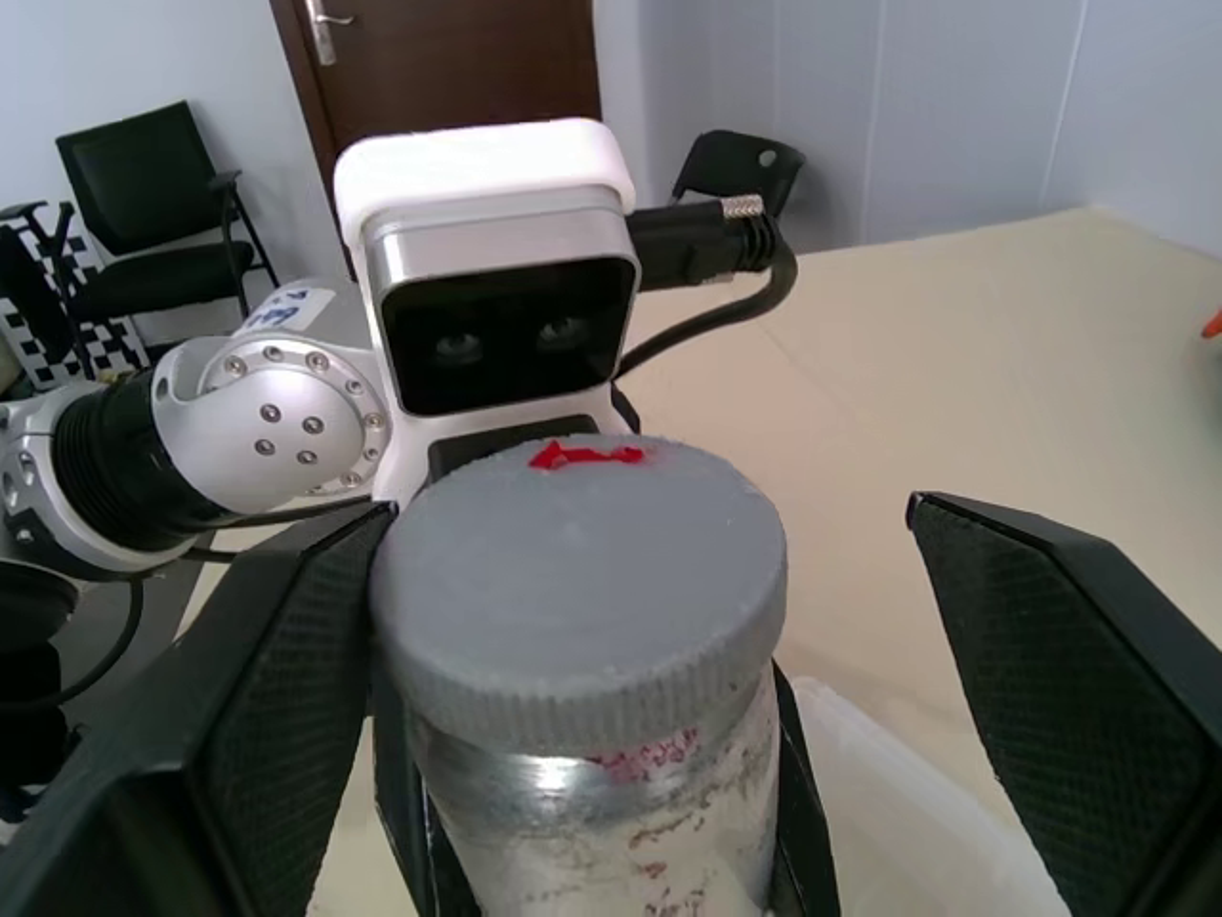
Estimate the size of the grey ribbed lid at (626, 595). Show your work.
Real size ≈ 4.4 cm
Edge pixels: (371, 595), (783, 595)
Size in the image = 783 - 371 = 412 px
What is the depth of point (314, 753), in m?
0.07
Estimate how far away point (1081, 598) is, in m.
0.07
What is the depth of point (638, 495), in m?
0.09
